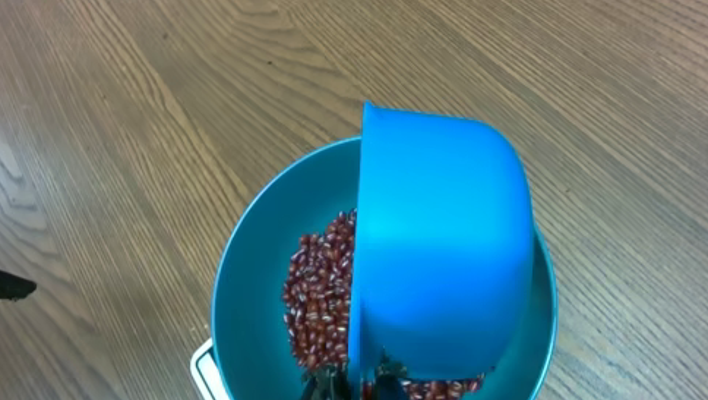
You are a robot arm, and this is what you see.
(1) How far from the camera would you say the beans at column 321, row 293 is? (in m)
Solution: approximately 0.282 m
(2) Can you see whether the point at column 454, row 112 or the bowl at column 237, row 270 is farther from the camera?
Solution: the point at column 454, row 112
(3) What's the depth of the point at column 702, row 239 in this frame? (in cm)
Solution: approximately 28.3 cm
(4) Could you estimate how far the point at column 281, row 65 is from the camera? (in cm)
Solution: approximately 41.8 cm
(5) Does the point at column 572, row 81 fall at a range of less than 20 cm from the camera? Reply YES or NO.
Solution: NO
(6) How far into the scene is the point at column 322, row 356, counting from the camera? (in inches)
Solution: approximately 10.8 in
